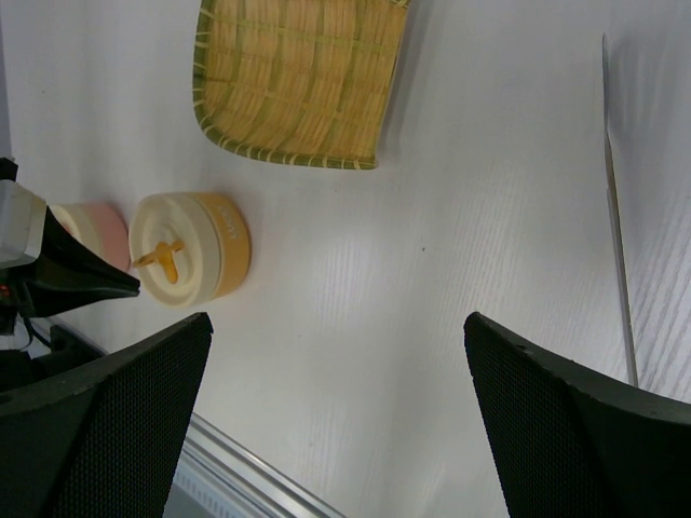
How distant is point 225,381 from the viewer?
0.498 metres

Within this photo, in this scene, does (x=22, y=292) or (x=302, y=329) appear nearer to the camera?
(x=22, y=292)

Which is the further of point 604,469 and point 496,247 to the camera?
point 496,247

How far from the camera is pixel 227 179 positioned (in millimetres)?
442

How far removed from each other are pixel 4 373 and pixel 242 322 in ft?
1.242

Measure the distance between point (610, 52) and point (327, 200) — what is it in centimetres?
22.6

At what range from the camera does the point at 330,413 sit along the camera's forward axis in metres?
0.415

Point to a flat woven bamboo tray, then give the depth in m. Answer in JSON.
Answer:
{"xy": [298, 82], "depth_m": 0.364}

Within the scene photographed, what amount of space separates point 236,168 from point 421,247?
0.700 ft

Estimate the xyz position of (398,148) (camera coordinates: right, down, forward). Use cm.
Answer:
(4.2, -9.0, 33.2)

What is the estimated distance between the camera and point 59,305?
337mm

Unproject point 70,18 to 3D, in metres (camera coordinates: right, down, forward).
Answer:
(-0.364, -0.324, 0.555)

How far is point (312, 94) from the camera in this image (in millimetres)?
354

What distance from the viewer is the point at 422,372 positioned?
35.2cm

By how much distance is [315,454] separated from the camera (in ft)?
1.430

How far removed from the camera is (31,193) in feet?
0.783

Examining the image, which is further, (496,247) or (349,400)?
(349,400)

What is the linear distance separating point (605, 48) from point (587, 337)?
7.08 inches
